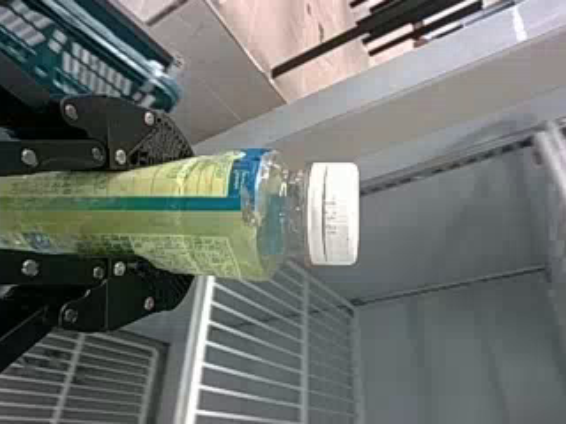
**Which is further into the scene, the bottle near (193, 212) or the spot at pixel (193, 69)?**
Looking at the bottle near (193, 212) and the spot at pixel (193, 69), the one further back is the spot at pixel (193, 69).

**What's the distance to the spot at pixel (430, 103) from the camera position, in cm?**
Seen from the camera, the spot at pixel (430, 103) lies at a depth of 26 cm.

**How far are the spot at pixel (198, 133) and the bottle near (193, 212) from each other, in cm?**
The spot at pixel (198, 133) and the bottle near (193, 212) are 127 cm apart.

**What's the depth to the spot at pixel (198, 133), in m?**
Relative to the camera, the spot at pixel (198, 133) sits at a depth of 1.35 m.

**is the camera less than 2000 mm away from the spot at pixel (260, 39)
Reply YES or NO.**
YES.

